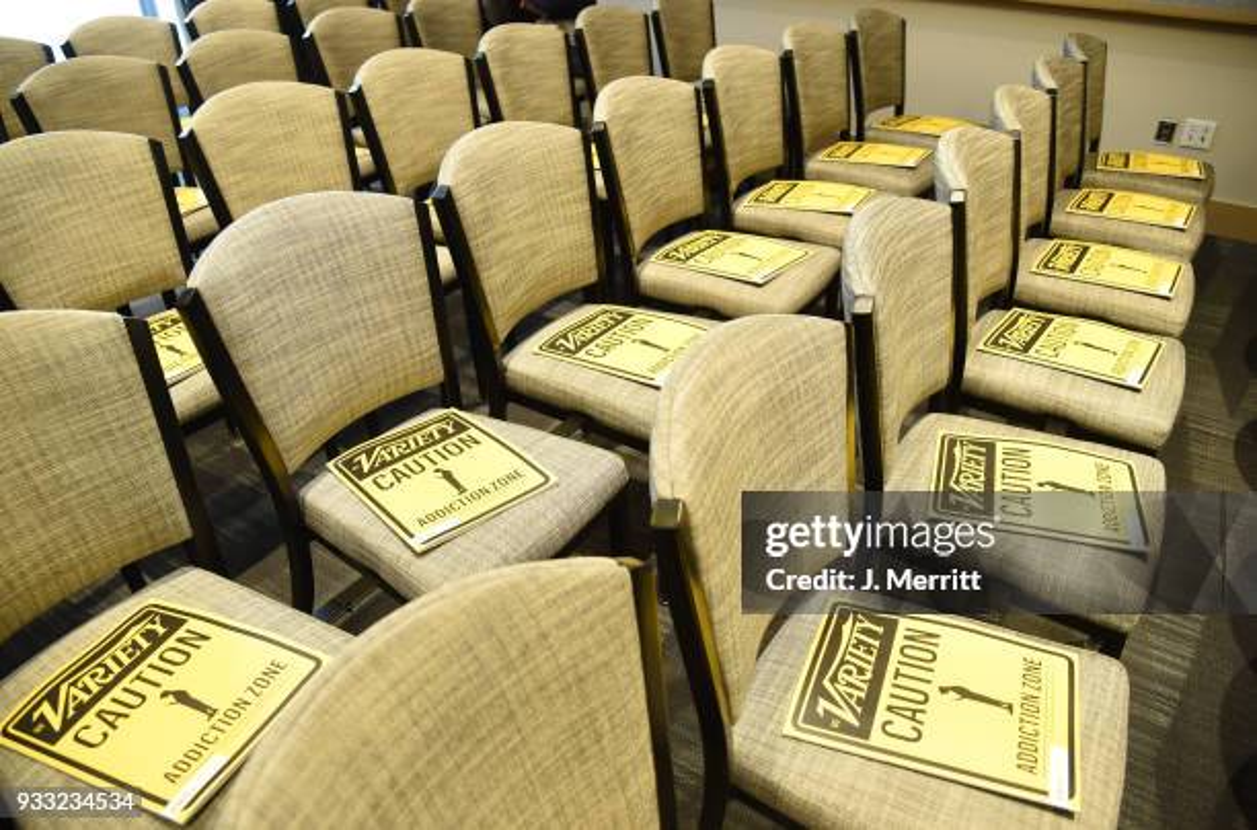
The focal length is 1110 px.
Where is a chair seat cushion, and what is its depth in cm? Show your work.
Location: (487, 537)
Opposite edges: (327, 541), (627, 479)
Size in the image = √((627 − 327)² + (541 − 479)²) = 306 px
Actual size ≈ 42.8 cm
Depth = focal length × actual size ÷ size in the image = 1110 × 42.8 ÷ 306 = 155.3 cm
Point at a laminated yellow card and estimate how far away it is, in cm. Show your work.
Location: (943, 701)
Opposite edges: (804, 664), (1077, 738)
Size in the image = √((1077 − 804)² + (738 − 664)²) = 283 px
Actual size ≈ 32.4 cm
Depth = focal length × actual size ÷ size in the image = 1110 × 32.4 ÷ 283 = 127.1 cm
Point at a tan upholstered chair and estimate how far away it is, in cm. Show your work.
Location: (467, 711)
Opposite edges: (220, 798), (656, 666)
Size in the image = √((656 − 220)² + (798 − 666)²) = 456 px
Actual size ≈ 37.9 cm
Depth = focal length × actual size ÷ size in the image = 1110 × 37.9 ÷ 456 = 92.3 cm
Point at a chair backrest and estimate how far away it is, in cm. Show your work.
Location: (742, 459)
Opposite edges: (730, 722), (775, 315)
Size in the image = √((775 − 730)² + (722 − 315)²) = 409 px
Actual size ≈ 45.4 cm
Depth = focal length × actual size ÷ size in the image = 1110 × 45.4 ÷ 409 = 123.2 cm
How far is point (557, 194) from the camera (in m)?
2.00
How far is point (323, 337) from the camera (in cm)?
163.9
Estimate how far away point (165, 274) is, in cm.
217.2
